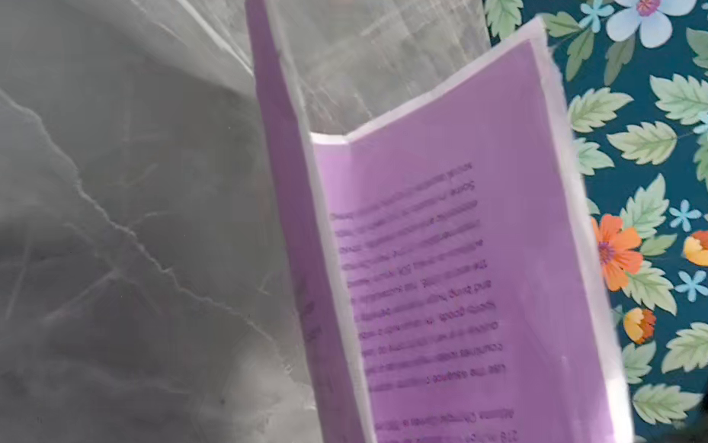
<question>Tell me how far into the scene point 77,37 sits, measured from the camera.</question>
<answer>194 mm</answer>
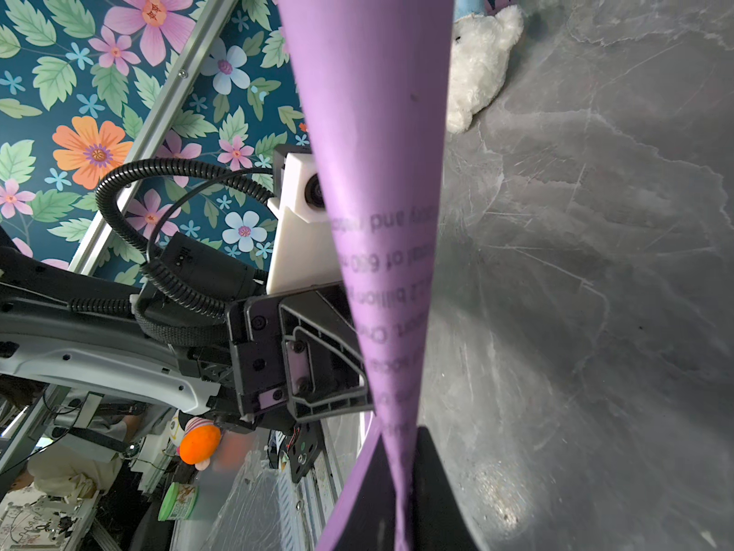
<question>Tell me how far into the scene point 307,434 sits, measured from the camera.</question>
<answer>466 mm</answer>
